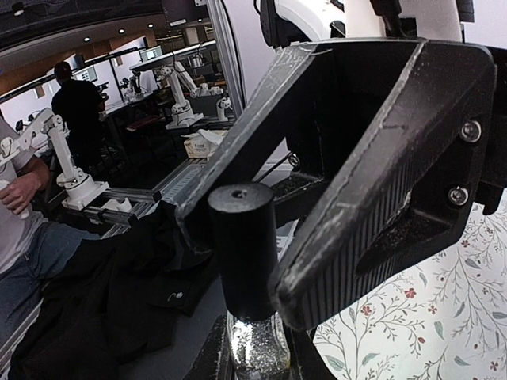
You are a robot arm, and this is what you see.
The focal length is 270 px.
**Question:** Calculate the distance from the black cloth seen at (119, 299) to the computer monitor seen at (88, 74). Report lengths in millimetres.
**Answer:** Roughly 3460 millimetres

